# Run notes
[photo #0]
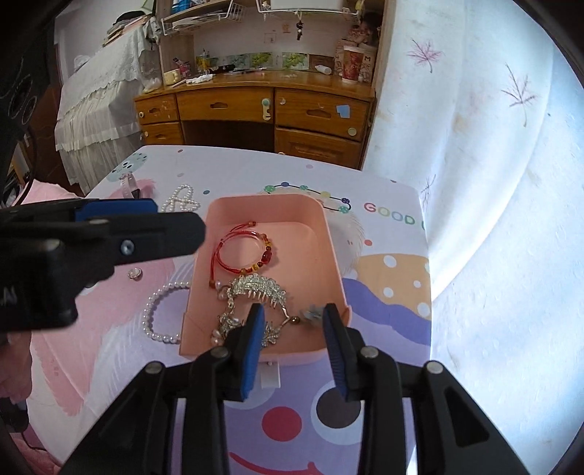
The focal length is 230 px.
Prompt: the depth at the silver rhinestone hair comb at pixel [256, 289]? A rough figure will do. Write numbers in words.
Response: Twenty centimetres.

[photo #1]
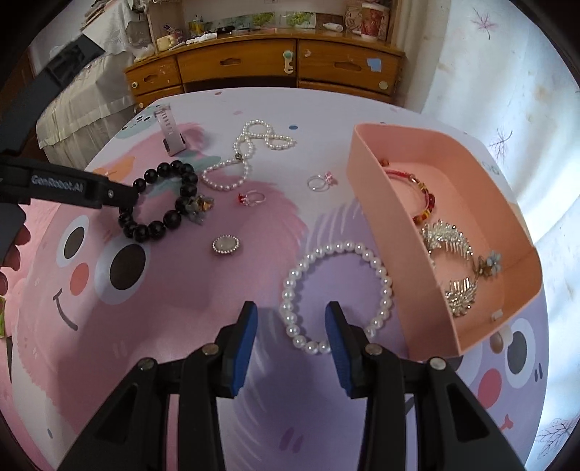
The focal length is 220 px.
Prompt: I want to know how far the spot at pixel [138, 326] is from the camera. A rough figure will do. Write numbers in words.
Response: Twelve centimetres.

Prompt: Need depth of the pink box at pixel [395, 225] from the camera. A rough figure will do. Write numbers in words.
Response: Twelve centimetres.

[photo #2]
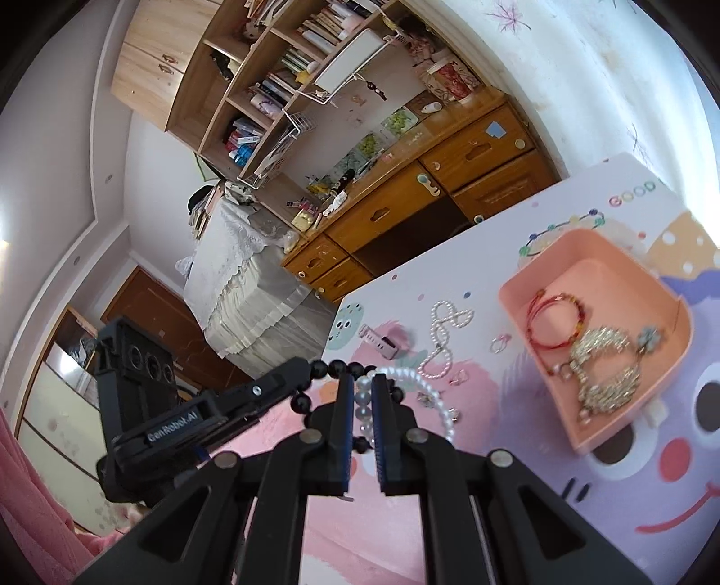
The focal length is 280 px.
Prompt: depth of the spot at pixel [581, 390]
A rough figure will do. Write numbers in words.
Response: Sixteen centimetres.

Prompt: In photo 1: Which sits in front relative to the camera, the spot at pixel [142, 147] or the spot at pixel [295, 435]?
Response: The spot at pixel [295, 435].

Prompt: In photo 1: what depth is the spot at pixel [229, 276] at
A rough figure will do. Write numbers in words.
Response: Fourteen centimetres.

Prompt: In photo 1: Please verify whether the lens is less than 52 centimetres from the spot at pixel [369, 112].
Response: Yes.

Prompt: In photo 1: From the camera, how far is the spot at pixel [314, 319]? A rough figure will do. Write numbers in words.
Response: Thirteen centimetres.

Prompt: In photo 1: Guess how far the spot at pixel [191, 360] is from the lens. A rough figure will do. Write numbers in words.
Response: Seven centimetres.

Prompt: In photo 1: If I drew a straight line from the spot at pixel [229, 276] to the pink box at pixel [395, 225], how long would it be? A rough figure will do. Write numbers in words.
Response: Eleven centimetres.

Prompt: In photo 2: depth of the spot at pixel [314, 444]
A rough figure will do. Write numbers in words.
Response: Seven centimetres.

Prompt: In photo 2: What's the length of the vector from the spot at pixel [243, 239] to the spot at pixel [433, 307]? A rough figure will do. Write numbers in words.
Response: One hundred twenty-five centimetres.

